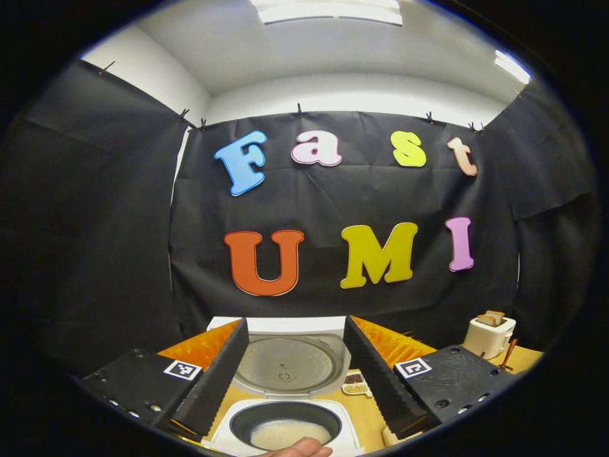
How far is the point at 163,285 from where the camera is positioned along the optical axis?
682 millimetres

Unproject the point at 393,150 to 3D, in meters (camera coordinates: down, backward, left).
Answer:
(-0.441, -0.873, -0.445)

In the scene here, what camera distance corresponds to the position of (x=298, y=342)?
252 millimetres

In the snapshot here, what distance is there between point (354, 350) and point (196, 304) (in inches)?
33.40

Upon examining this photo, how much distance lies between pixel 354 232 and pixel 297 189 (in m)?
0.316

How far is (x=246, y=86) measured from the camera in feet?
4.918

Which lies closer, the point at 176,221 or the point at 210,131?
the point at 176,221

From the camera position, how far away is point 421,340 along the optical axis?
0.739 metres

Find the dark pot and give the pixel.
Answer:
(287,428)

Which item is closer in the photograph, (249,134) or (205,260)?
(205,260)

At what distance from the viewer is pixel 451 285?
0.781 meters

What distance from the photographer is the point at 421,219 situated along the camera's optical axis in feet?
2.692

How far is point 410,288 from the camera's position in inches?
31.12

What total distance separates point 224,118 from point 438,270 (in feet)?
6.475

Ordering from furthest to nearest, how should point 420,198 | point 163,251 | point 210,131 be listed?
point 210,131, point 420,198, point 163,251

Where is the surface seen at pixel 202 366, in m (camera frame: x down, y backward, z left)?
(0.078, -0.069, 0.051)

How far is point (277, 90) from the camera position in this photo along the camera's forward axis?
1.377 m

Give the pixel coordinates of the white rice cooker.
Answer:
(340, 423)

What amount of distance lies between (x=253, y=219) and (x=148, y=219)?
0.468 metres
